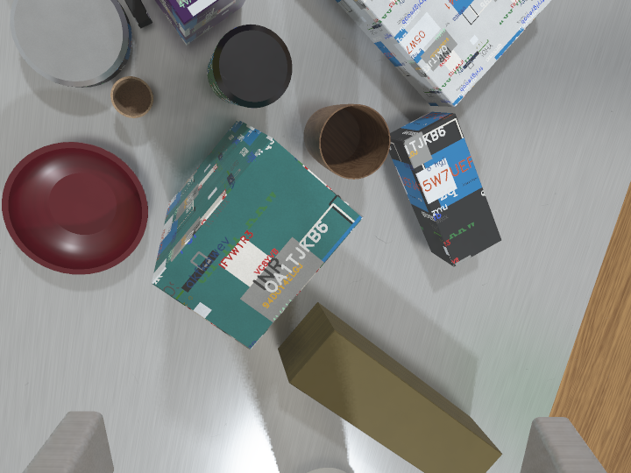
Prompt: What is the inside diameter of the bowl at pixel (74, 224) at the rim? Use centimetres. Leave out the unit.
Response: 10.5

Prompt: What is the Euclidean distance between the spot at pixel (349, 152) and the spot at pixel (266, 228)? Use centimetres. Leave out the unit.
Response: 24.2

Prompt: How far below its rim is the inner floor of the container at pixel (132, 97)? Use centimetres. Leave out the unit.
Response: 3.0

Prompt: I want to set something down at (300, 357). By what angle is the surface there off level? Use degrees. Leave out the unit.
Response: 90

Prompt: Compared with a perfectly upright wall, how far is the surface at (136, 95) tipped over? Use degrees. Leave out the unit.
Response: 90

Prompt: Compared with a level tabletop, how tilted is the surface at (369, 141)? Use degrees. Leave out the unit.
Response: 87

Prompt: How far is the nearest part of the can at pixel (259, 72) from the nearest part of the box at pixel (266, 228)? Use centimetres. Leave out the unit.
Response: 1.3

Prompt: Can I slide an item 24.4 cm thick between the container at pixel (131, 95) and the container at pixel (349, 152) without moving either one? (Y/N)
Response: N

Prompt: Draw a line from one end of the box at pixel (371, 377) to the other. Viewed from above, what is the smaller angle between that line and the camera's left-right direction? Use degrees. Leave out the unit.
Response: 41

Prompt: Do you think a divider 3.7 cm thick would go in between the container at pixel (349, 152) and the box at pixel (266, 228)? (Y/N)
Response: N

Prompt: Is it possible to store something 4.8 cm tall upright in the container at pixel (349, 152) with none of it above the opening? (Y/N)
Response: Y

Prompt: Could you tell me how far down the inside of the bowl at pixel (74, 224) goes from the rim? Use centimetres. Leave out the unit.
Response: 2.6

